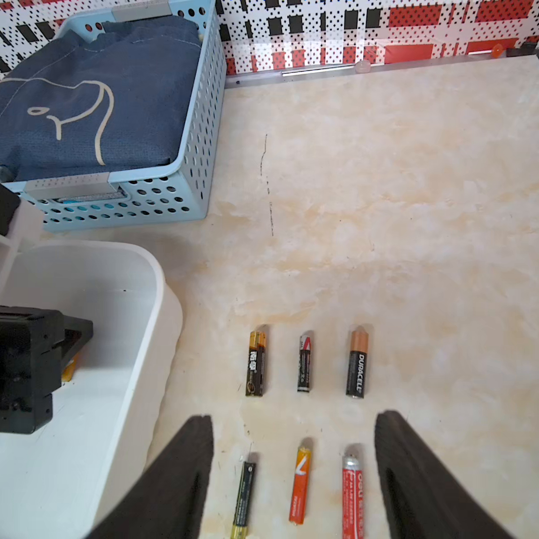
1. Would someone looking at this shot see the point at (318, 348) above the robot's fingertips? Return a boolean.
True
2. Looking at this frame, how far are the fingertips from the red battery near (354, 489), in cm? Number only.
15.7
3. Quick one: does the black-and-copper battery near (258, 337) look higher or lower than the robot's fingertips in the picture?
Higher
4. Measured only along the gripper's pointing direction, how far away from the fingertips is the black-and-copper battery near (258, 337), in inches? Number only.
5.7
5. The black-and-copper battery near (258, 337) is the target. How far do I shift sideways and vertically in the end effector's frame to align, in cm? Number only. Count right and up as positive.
-2.9, -8.1
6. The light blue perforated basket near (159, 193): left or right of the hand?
left
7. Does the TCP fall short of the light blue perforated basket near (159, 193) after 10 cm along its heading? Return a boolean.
True
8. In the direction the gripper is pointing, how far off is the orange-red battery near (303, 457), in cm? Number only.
7.7
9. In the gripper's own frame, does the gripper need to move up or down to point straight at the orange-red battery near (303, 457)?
down
